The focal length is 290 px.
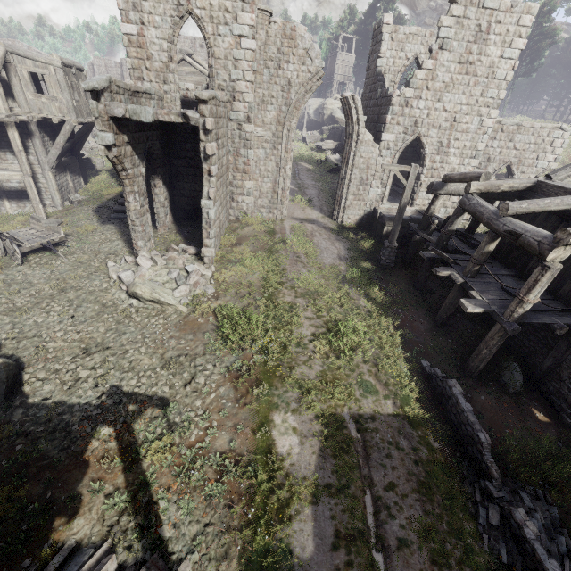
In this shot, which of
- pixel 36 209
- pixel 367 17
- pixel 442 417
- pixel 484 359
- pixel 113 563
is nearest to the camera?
pixel 113 563

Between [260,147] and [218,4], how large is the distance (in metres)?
5.97

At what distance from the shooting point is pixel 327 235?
54.2ft

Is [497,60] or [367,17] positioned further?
[367,17]

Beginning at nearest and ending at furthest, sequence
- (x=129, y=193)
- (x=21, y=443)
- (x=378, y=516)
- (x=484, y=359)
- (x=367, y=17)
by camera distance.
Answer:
1. (x=378, y=516)
2. (x=21, y=443)
3. (x=484, y=359)
4. (x=129, y=193)
5. (x=367, y=17)

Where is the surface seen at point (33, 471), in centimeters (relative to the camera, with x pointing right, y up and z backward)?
(-540, -399, -612)

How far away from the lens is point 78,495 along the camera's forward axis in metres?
5.77

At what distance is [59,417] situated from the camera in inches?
279

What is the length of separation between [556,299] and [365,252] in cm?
803

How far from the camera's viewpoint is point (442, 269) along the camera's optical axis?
1030cm

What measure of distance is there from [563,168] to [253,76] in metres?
13.4

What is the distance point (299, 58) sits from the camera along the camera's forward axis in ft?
45.8

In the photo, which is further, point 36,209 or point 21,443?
point 36,209

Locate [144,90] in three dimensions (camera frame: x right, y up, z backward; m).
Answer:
(-5.97, 8.28, -12.12)

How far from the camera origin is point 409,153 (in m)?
21.5

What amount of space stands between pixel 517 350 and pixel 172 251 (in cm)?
1394

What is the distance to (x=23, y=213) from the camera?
17.6 metres

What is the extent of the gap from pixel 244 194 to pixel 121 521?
14897mm

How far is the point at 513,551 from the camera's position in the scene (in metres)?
5.61

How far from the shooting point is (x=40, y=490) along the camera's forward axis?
586 cm

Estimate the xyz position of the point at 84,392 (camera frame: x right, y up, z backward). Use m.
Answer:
(-5.41, -2.87, -7.68)

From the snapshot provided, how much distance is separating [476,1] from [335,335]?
55.0 ft

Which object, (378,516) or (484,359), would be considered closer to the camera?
(378,516)
